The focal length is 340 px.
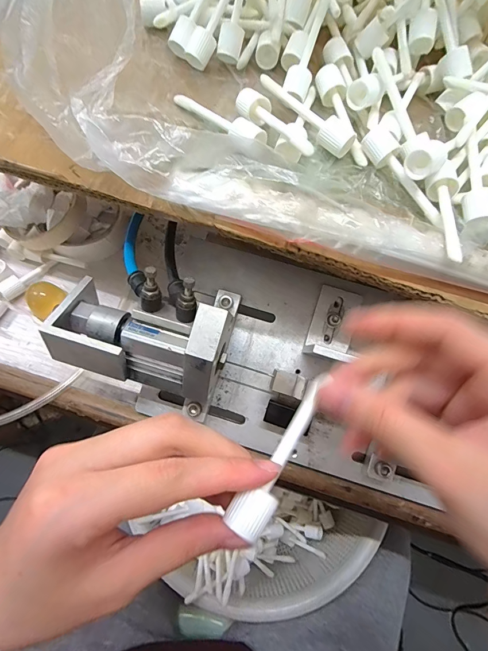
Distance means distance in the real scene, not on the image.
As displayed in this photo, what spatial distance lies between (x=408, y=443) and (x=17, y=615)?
160 mm

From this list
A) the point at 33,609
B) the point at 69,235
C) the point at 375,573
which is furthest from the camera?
the point at 375,573

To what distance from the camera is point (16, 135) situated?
0.24 m

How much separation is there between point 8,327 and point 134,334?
0.19 meters

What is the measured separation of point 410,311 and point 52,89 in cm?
22.3

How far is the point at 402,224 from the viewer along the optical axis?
8.06 inches

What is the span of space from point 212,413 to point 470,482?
0.20 meters

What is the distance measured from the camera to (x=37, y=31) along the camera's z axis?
170 millimetres

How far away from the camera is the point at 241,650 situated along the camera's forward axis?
34.8cm

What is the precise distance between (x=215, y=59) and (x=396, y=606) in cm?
62.1

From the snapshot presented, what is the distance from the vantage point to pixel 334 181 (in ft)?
0.75

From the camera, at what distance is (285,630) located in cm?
37.8

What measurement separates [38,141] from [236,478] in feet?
0.85

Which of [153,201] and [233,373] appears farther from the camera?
[233,373]

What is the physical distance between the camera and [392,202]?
227 millimetres

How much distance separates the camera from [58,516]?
11.7 cm

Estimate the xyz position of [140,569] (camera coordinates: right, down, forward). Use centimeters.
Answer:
(-4.1, 9.7, 13.5)

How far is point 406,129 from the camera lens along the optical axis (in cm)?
22.9

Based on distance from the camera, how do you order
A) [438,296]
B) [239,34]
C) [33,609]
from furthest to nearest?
[239,34], [438,296], [33,609]

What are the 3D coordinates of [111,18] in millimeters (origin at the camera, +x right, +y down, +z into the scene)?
(-74, -171, 189)

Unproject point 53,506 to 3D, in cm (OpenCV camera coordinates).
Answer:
(-6.7, 6.3, 11.9)

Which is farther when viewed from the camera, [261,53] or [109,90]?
[261,53]

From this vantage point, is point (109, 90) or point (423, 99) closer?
point (109, 90)
